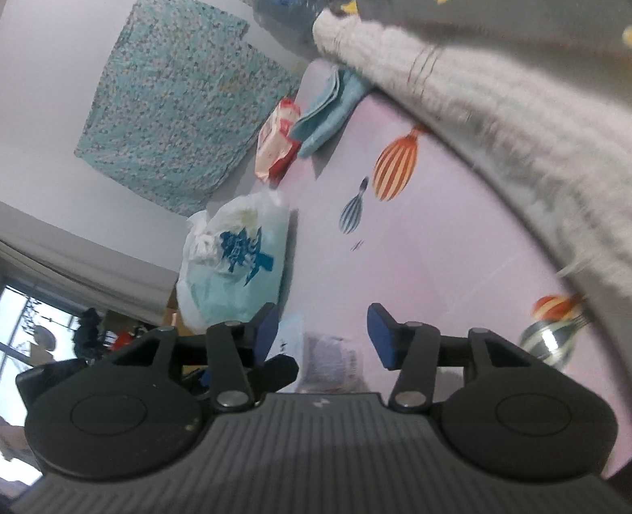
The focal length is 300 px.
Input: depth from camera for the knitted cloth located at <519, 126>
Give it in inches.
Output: ~4.8 inches
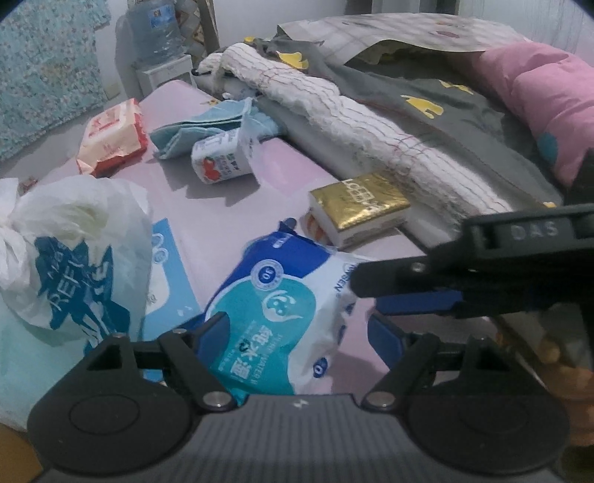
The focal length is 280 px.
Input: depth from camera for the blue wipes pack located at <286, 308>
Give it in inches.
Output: ~6.0 inches
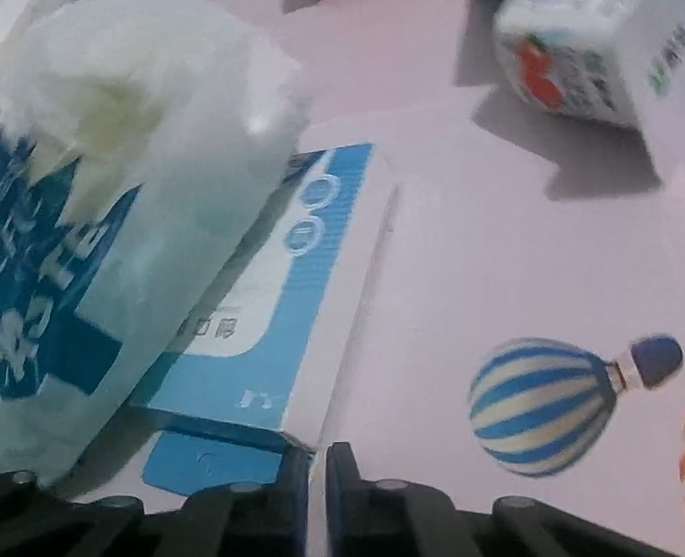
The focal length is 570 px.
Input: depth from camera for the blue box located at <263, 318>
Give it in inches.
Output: ~7.2 inches
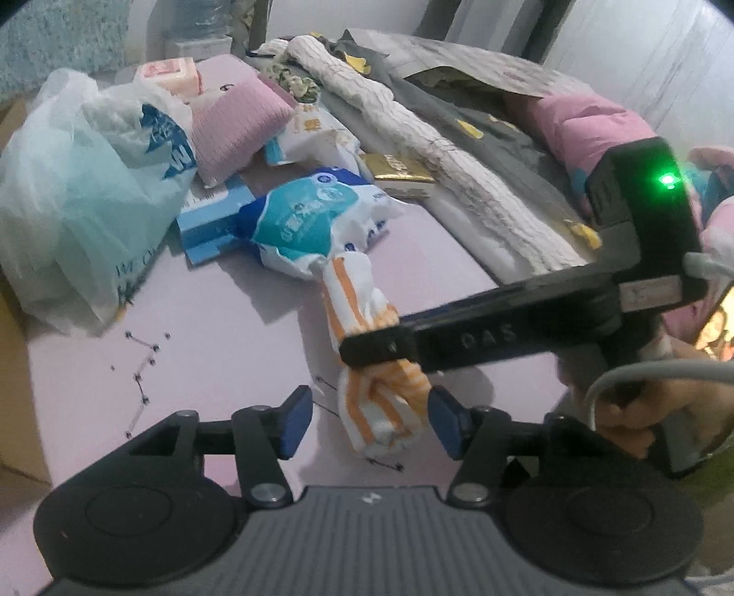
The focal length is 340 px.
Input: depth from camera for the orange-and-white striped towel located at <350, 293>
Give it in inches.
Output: ~9.0 inches
